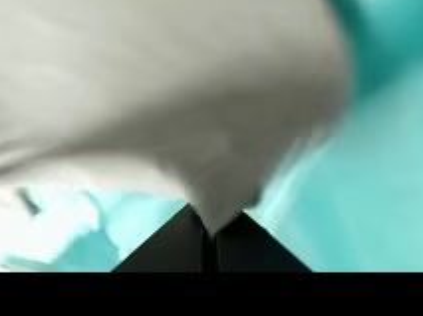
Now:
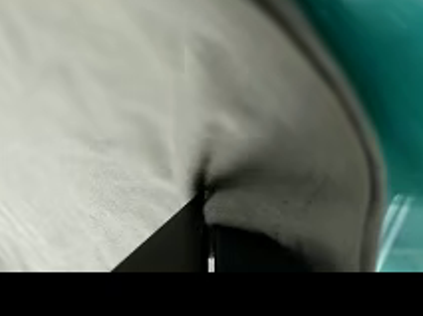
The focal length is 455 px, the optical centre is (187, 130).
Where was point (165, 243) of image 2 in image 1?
on the gripper
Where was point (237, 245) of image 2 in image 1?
on the gripper
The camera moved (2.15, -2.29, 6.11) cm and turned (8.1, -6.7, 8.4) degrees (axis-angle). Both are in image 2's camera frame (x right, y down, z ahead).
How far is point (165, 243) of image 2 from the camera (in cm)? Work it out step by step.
In image 1: it moves with the camera, so can't triangulate
Depth by eye ≈ 14.3 cm
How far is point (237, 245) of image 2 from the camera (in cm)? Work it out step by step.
In image 1: it moves with the camera, so can't triangulate
Depth by eye ≈ 14.1 cm
